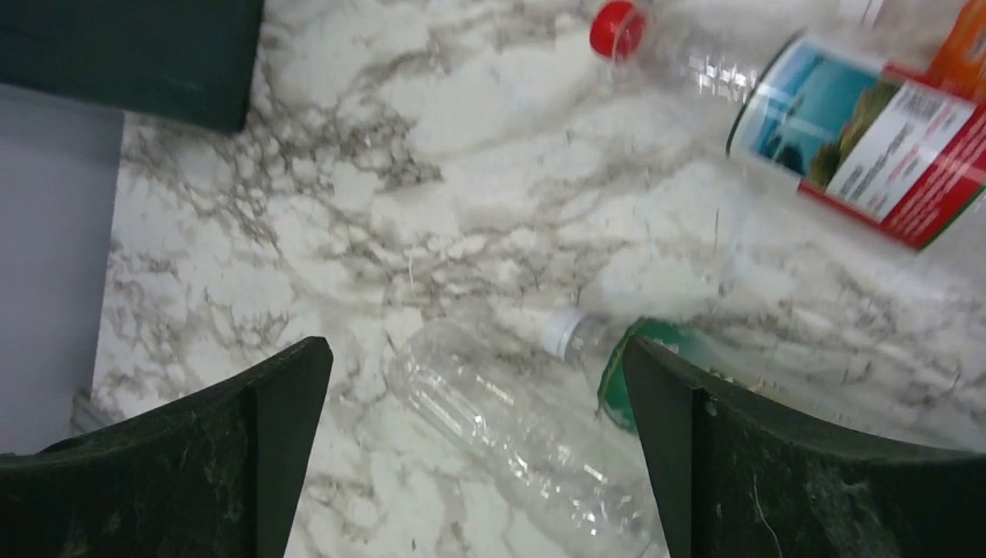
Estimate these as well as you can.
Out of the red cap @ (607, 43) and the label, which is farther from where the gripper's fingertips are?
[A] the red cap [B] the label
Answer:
A
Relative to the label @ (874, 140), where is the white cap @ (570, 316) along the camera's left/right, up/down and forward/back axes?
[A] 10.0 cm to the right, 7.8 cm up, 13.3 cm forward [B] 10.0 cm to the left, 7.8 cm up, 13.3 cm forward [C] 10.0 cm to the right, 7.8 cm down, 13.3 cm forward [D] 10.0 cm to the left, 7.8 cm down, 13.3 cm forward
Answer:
D
